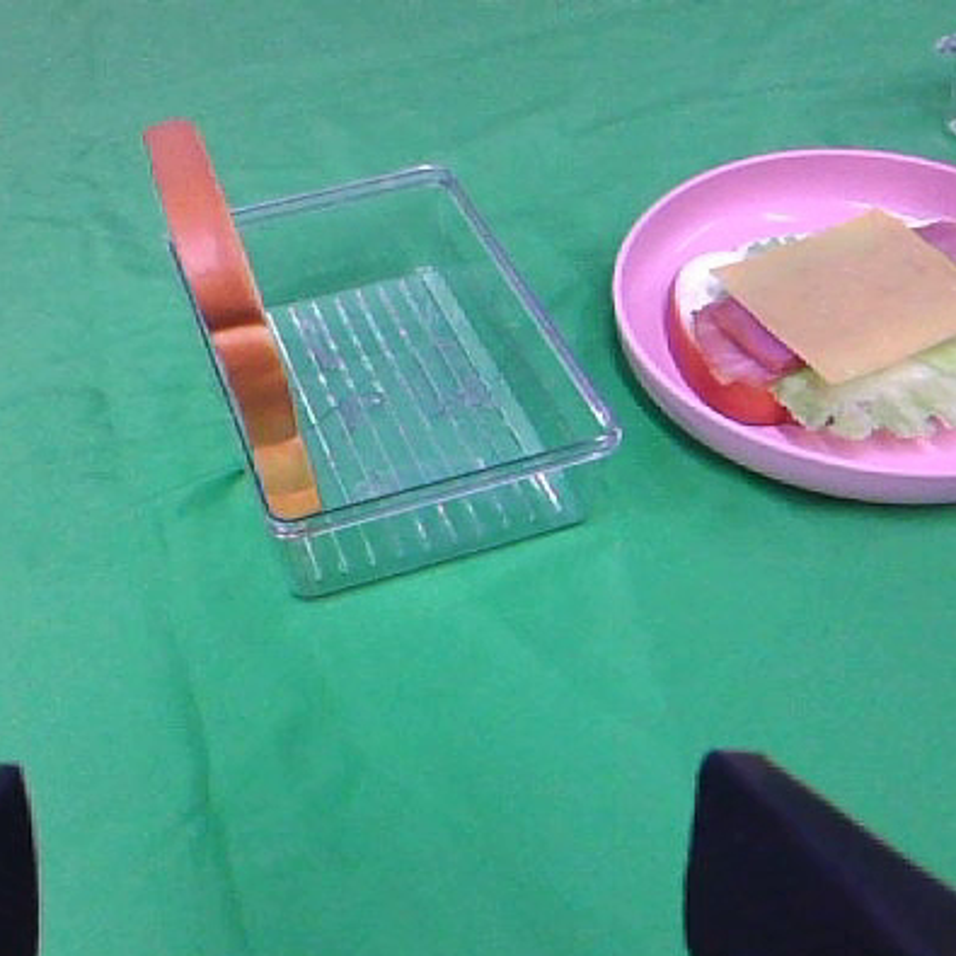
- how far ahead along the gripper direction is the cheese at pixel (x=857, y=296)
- About 0.387 m, forward only.
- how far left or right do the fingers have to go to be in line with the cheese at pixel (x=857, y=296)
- It's 0.210 m right.
